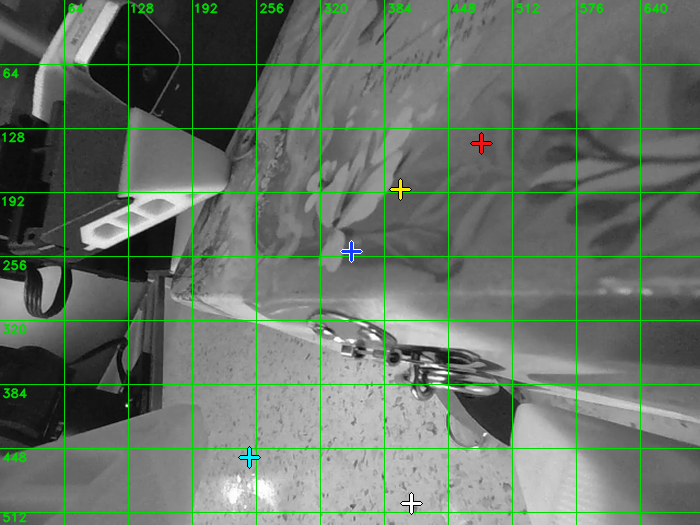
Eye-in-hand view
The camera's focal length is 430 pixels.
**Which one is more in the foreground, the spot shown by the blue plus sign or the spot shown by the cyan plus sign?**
the spot shown by the blue plus sign

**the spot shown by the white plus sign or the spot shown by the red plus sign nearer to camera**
the spot shown by the red plus sign

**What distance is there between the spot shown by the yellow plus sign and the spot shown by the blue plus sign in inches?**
0.5 in

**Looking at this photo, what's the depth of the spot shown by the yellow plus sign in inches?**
2.6 in

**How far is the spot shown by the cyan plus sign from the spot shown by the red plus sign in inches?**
9.3 in

